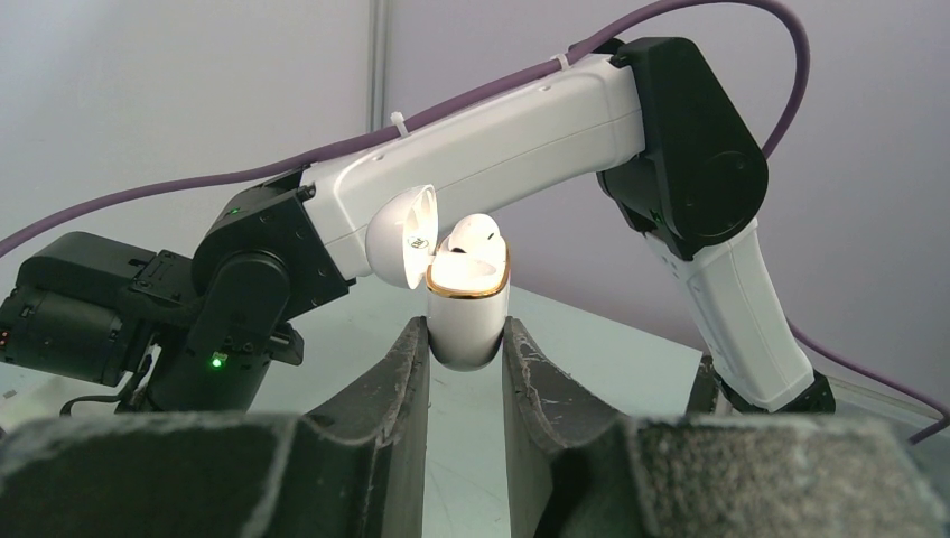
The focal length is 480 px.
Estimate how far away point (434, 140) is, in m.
0.23
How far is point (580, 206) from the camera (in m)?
0.82
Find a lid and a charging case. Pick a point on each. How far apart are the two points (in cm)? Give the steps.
Lid: at (403, 224), depth ≈ 12.2 cm
Charging case: at (466, 277), depth ≈ 12.5 cm
Difference across the image ≈ 2.1 cm
Depth difference = 12.5 - 12.2 = 0.3 cm
Straight-line distance = sqrt(difference across the image^2 + depth difference^2) = sqrt(2.1^2 + 0.3^2) = 2.1 cm
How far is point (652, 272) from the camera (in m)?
0.79
